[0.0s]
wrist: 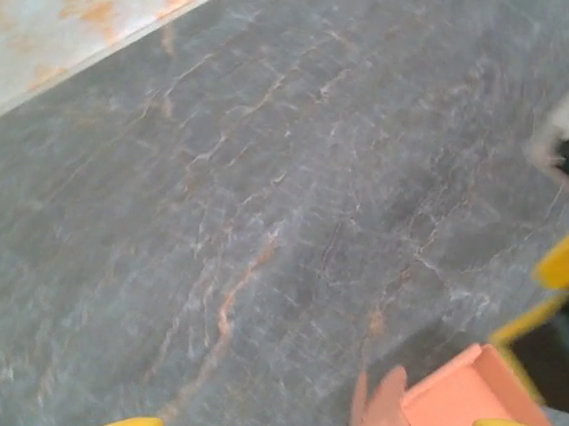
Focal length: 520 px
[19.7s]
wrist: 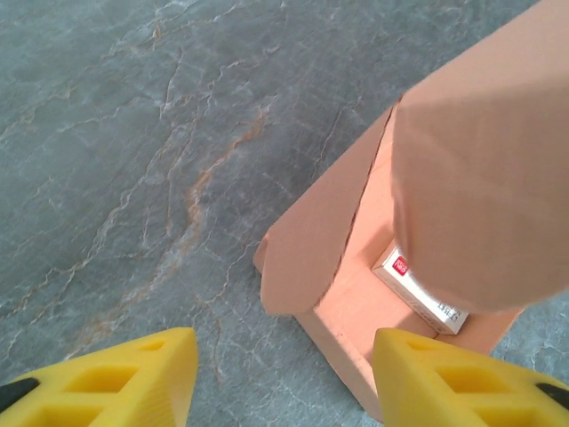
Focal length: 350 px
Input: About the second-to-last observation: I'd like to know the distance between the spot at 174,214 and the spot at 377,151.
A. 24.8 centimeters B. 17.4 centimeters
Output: B
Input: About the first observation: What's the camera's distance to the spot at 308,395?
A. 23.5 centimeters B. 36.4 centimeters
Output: B
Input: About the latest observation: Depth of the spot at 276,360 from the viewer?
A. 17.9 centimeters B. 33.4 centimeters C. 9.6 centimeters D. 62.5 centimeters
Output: A
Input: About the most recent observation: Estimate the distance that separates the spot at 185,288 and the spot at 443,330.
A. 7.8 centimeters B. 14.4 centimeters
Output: B
